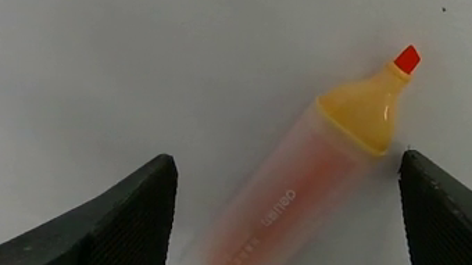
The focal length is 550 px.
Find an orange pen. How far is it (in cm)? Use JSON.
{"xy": [343, 133], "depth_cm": 14.1}
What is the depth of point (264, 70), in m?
0.152
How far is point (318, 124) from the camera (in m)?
0.143
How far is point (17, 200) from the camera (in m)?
0.183
